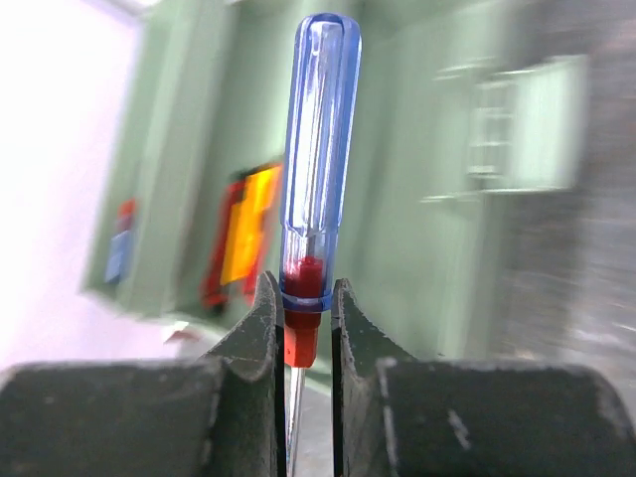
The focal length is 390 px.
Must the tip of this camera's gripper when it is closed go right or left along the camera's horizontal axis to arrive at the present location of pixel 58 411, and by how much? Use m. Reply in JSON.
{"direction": "left", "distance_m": 0.019}

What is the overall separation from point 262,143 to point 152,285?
0.189m

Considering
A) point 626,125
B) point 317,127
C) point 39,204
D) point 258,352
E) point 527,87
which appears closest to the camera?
point 258,352

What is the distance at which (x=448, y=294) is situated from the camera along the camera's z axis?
1.235 feet

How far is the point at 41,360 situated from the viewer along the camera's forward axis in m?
0.665

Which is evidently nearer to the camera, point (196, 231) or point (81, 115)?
point (196, 231)

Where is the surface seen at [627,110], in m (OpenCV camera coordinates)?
(0.246, -0.102, 0.304)

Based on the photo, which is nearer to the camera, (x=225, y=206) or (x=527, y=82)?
(x=527, y=82)

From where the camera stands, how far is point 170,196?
0.384 m

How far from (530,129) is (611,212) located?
0.350 feet

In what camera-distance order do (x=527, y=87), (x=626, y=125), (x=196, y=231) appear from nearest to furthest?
1. (x=527, y=87)
2. (x=626, y=125)
3. (x=196, y=231)

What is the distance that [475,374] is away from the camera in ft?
0.111

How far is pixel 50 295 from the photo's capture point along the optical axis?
25.90 inches

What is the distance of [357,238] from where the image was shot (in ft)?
1.533

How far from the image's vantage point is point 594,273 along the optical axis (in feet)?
0.977

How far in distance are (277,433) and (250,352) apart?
0.017 meters

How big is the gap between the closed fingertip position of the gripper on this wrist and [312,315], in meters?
0.017

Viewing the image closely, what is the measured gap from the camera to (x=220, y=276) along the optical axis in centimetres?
41.6

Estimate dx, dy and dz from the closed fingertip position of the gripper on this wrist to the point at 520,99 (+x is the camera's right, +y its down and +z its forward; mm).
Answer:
(144, -115, 119)

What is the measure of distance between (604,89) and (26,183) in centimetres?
75.8

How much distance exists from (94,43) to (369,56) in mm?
469

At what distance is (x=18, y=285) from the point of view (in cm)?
62.7

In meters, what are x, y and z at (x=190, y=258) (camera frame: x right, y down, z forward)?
(-0.133, 0.020, 0.412)

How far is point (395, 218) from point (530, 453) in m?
0.413

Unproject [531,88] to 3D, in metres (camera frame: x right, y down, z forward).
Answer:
(0.148, -0.104, 0.265)

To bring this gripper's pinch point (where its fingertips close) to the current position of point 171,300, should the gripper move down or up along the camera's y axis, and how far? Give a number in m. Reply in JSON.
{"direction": "down", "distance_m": 0.044}

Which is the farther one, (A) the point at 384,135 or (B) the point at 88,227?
(B) the point at 88,227
